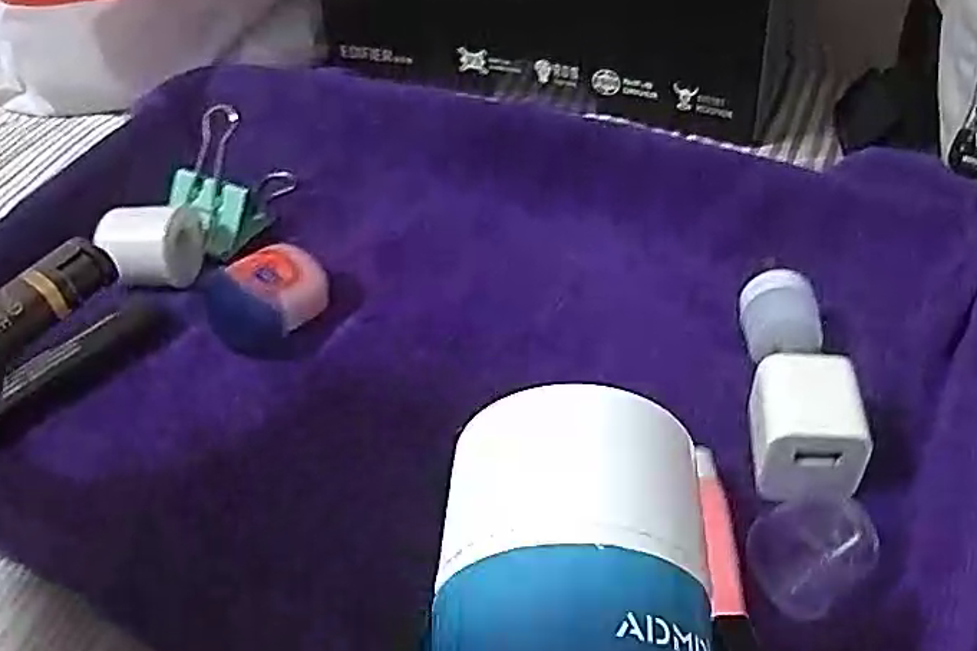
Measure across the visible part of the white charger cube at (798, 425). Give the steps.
Physical size ≈ 2.9 cm
Endpoints: (751, 428), (867, 422)
Size in the image = √((867 − 751)² + (428 − 422)²) = 116 px
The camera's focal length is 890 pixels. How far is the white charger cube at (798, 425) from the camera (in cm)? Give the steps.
Distance = focal length × physical size ÷ size in the image = 890 × 2.9 ÷ 116 = 22.2 cm
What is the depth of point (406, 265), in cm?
29.3
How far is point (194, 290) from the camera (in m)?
0.289
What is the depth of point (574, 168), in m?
0.300
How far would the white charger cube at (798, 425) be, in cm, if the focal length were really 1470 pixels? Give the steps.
Distance = focal length × physical size ÷ size in the image = 1470 × 2.9 ÷ 116 = 36.8 cm
